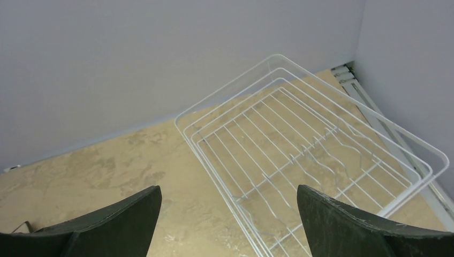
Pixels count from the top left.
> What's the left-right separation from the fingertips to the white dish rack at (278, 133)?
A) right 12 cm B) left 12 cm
A)
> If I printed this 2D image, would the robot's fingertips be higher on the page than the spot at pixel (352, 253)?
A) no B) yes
B)
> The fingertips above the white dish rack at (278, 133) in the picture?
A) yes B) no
B)
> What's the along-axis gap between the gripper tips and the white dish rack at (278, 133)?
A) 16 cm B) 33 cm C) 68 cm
B)
